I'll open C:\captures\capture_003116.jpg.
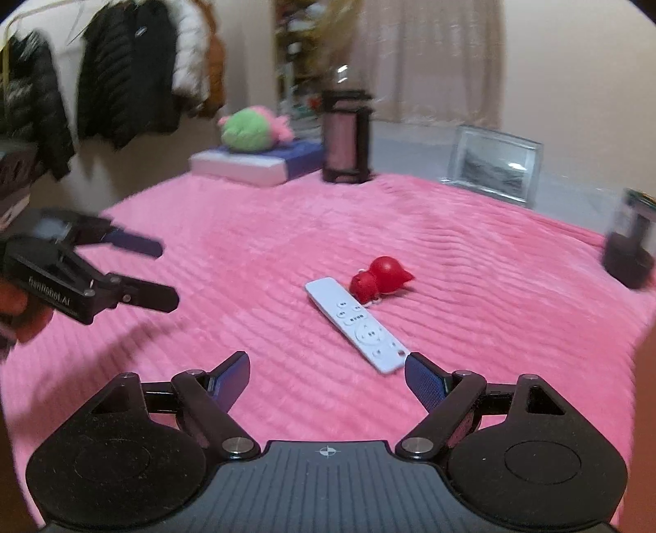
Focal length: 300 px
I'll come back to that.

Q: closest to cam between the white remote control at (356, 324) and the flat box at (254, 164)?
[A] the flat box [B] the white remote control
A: B
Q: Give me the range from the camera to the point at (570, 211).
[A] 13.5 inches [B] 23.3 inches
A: B
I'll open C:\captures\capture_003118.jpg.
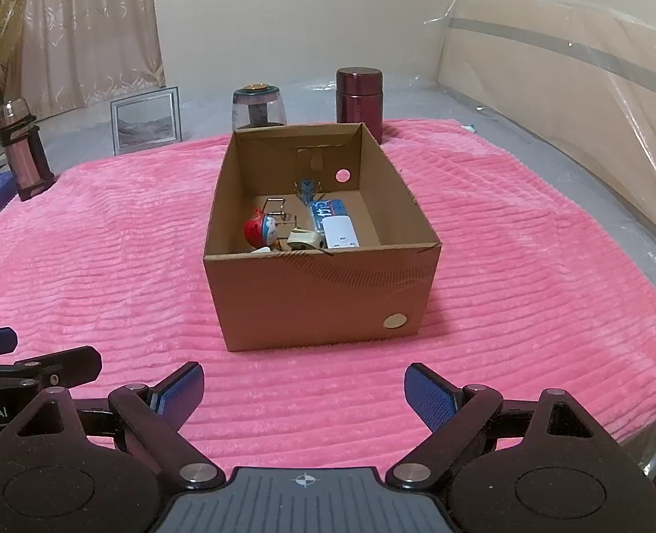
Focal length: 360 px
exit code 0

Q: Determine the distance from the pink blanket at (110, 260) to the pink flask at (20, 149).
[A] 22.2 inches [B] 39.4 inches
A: A
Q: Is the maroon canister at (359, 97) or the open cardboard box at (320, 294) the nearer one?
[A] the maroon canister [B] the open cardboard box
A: B
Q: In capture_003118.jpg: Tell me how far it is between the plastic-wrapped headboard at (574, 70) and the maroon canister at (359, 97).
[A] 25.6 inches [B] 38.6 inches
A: A
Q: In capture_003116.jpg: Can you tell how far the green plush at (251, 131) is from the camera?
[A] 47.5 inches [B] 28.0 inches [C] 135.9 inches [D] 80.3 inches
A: B
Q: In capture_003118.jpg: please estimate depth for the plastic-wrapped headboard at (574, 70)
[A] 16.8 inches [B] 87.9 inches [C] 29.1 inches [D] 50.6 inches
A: C
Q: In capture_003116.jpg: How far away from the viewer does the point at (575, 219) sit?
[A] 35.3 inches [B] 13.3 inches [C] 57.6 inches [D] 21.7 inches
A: D
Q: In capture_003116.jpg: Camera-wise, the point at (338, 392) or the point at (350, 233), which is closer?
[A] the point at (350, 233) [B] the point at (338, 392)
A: B
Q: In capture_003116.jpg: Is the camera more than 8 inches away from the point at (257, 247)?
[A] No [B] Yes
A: B
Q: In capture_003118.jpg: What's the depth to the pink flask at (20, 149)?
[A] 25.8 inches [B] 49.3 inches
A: A
